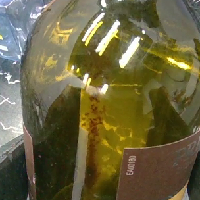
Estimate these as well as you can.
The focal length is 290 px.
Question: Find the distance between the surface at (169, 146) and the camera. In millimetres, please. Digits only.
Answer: 89

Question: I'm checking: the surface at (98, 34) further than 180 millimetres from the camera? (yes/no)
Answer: No

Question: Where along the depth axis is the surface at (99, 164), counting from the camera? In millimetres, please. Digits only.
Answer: 88

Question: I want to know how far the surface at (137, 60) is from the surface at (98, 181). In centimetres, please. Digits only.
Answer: 4.0

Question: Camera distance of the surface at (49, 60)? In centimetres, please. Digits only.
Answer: 8.7

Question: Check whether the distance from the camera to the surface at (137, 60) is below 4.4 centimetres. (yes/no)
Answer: No

